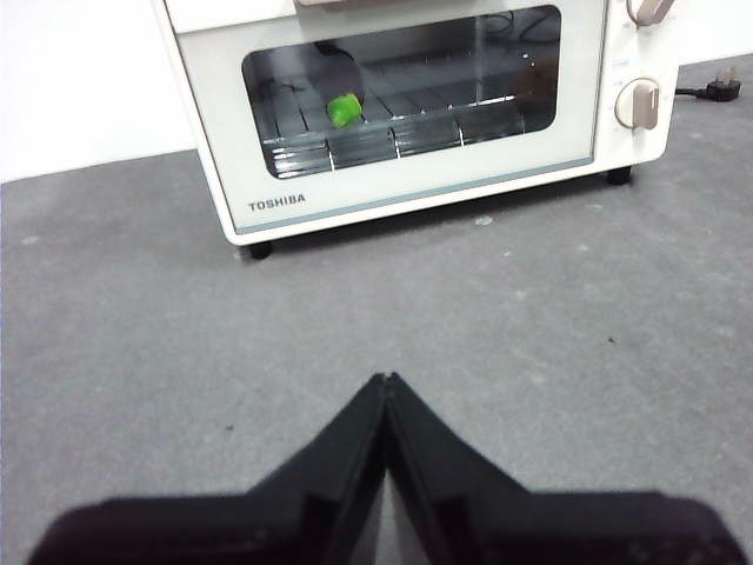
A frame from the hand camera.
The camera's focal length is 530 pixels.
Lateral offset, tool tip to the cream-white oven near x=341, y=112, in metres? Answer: Roughly 0.03 metres left for the cream-white oven near x=341, y=112.
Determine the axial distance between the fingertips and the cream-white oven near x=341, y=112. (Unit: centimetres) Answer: 29 centimetres along the approach axis.
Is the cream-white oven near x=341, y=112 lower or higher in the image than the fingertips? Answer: The cream-white oven near x=341, y=112 is higher in the image.
